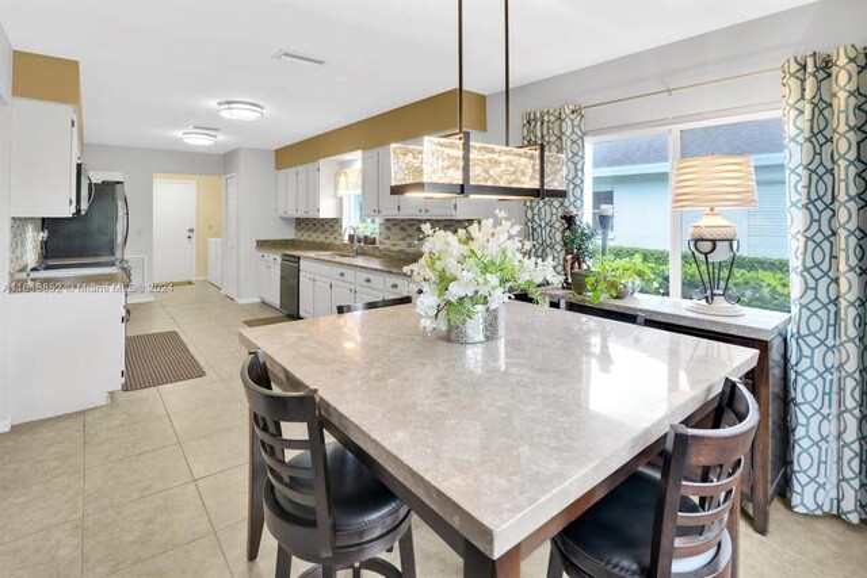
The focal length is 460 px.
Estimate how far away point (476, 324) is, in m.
1.746
